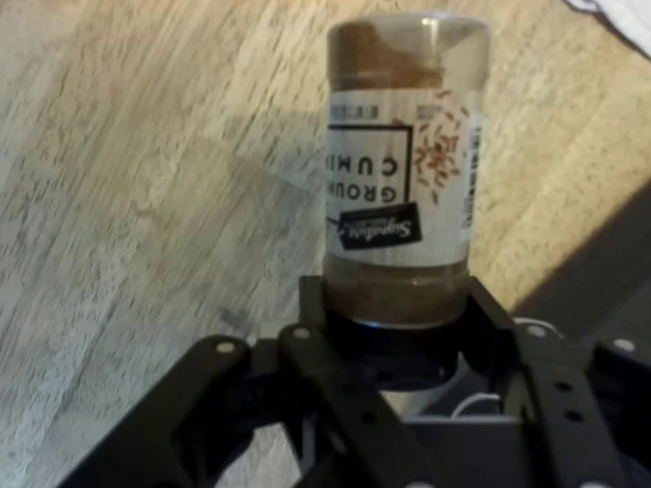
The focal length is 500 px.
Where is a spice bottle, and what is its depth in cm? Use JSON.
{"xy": [409, 58], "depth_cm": 12.3}
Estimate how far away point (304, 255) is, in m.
0.277
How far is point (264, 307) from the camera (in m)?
0.284
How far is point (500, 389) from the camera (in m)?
0.133
